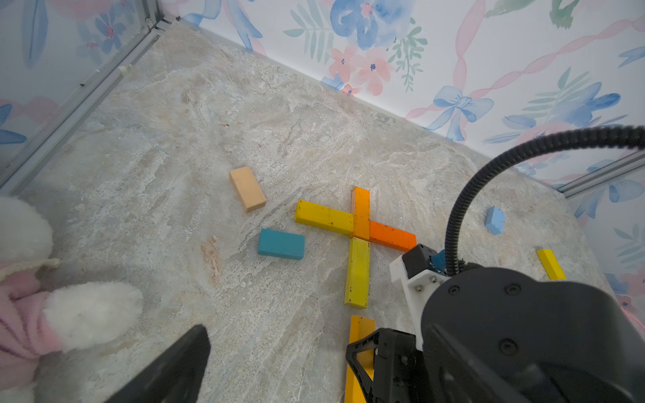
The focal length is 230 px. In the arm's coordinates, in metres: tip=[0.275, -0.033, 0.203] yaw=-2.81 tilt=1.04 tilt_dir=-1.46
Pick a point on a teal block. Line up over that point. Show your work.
Teal block: pixel (281, 244)
Spot straight below the gripper: (258, 341)
Offset right in the picture ~ 0.013 m
Offset up in the picture ~ 0.102 m
Picture right, in the arm's axes = (cos(yaw), sin(yaw)) = (cos(-2.81), sin(-2.81)) = (-0.946, -0.326)
Picture up, in the arm's axes = (-sin(yaw), cos(yaw)) = (0.326, -0.946)
Move = offset right * picture right + offset up * picture up = 0.013 * (-0.946, -0.326) + 0.102 * (0.326, -0.946) = (0.021, -0.101) m
Target = tip + move = (0.275, -0.033) + (0.021, -0.101) = (0.296, -0.134) m
Length of the move = sqrt(0.021**2 + (-0.101)**2) = 0.103 m
Lined up to begin with (within 0.02 m)? 0.103 >= 0.02, so no
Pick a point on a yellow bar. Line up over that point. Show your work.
Yellow bar: pixel (314, 214)
Spot straight below the gripper: (258, 341)
Offset right in the picture ~ 0.059 m
Offset up in the picture ~ 0.150 m
Picture right, in the arm's axes = (cos(yaw), sin(yaw)) = (cos(-2.81), sin(-2.81)) = (-0.946, -0.326)
Picture up, in the arm's axes = (-sin(yaw), cos(yaw)) = (0.326, -0.946)
Move = offset right * picture right + offset up * picture up = 0.059 * (-0.946, -0.326) + 0.150 * (0.326, -0.946) = (-0.007, -0.161) m
Target = tip + move = (0.275, -0.033) + (-0.007, -0.161) = (0.268, -0.194) m
Length of the move = sqrt((-0.007)**2 + (-0.161)**2) = 0.161 m
Lined up to begin with (within 0.02 m)? 0.161 >= 0.02, so no
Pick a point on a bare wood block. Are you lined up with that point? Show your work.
Bare wood block: pixel (243, 179)
Spot straight below the gripper: (258, 341)
Offset right in the picture ~ -0.046 m
Offset up in the picture ~ 0.182 m
Picture right, in the arm's axes = (cos(yaw), sin(yaw)) = (cos(-2.81), sin(-2.81)) = (-0.946, -0.326)
Picture up, in the arm's axes = (-sin(yaw), cos(yaw)) = (0.326, -0.946)
Move = offset right * picture right + offset up * picture up = -0.046 * (-0.946, -0.326) + 0.182 * (0.326, -0.946) = (0.103, -0.157) m
Target = tip + move = (0.275, -0.033) + (0.103, -0.157) = (0.378, -0.190) m
Length of the move = sqrt(0.103**2 + (-0.157)**2) = 0.188 m
Lined up (within 0.02 m)? 0.188 >= 0.02, so no
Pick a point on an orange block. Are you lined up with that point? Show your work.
Orange block: pixel (359, 193)
Spot straight below the gripper: (258, 341)
Offset right in the picture ~ 0.138 m
Offset up in the picture ~ 0.200 m
Picture right, in the arm's axes = (cos(yaw), sin(yaw)) = (cos(-2.81), sin(-2.81)) = (-0.946, -0.326)
Picture up, in the arm's axes = (-sin(yaw), cos(yaw)) = (0.326, -0.946)
Move = offset right * picture right + offset up * picture up = 0.138 * (-0.946, -0.326) + 0.200 * (0.326, -0.946) = (-0.065, -0.234) m
Target = tip + move = (0.275, -0.033) + (-0.065, -0.234) = (0.210, -0.267) m
Length of the move = sqrt((-0.065)**2 + (-0.234)**2) = 0.243 m
Lined up (within 0.02 m)? 0.243 >= 0.02, so no
